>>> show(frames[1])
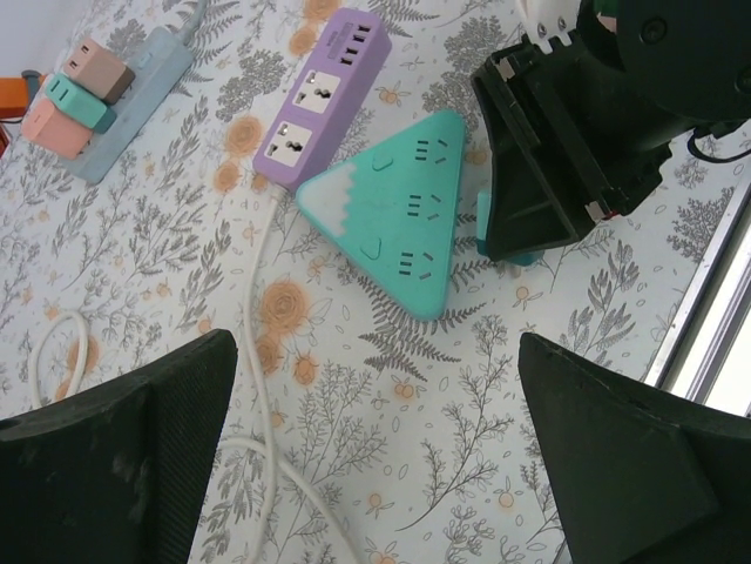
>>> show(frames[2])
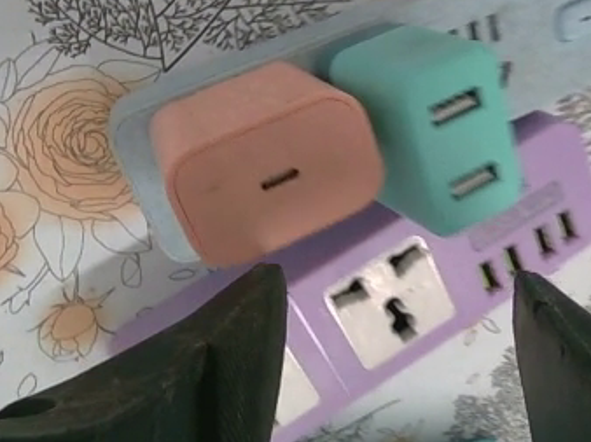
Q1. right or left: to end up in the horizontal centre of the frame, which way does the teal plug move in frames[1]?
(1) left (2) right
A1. (2)

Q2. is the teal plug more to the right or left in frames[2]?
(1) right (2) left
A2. (1)

